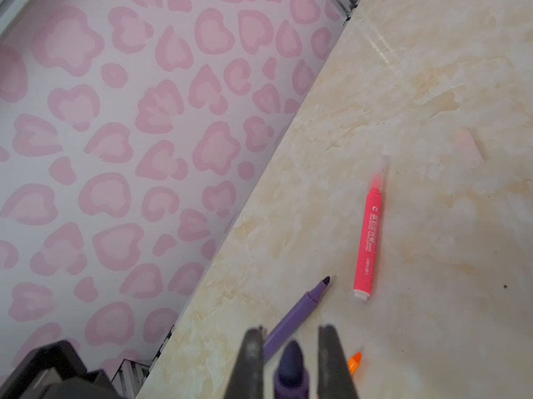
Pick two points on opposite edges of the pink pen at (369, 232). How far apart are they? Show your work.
Real span ≈ 14.8 cm
Edges: (361, 298), (380, 156)
Apparent span = √((380 - 361)² + (298 - 156)²) = 143 px
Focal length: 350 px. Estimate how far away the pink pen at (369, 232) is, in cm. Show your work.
Depth = focal length · real span / apparent span = 350 · 14.8 / 143 = 36.2 cm
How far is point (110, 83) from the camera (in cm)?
52.4
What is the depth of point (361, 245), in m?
0.34
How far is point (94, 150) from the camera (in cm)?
52.4
